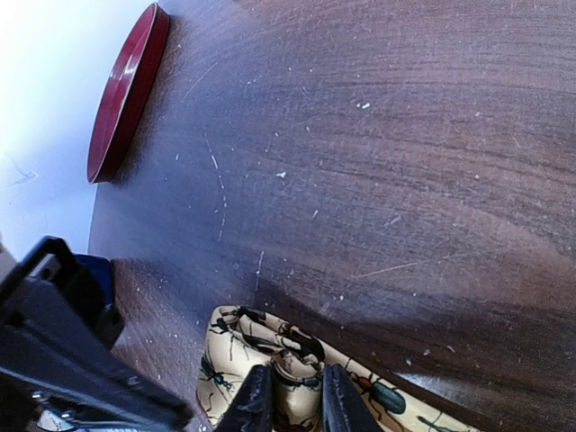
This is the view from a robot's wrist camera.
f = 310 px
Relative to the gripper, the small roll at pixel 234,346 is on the left.
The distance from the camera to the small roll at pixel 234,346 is 4 inches.
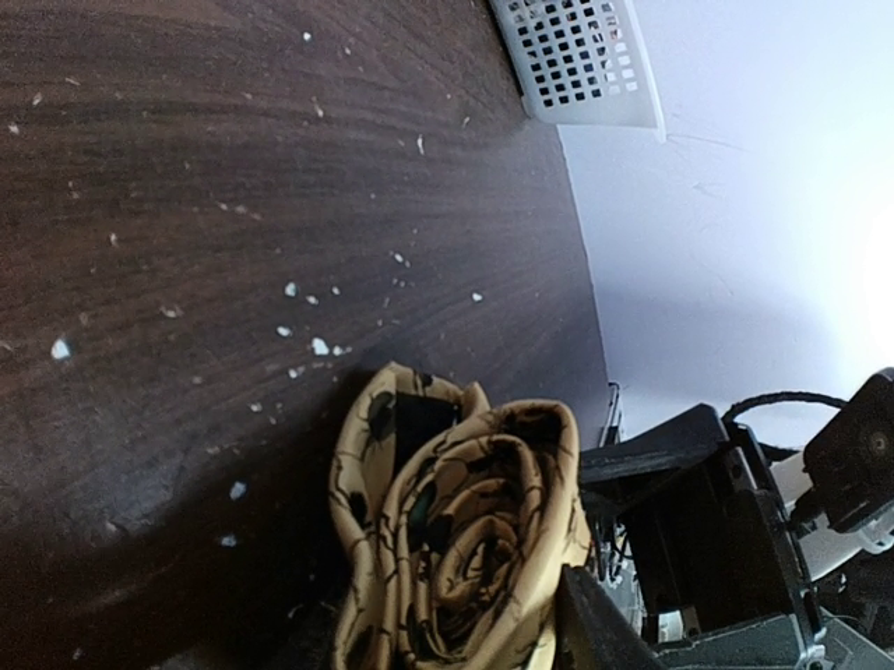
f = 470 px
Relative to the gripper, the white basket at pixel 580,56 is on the right.
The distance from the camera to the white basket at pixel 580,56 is 12 inches.
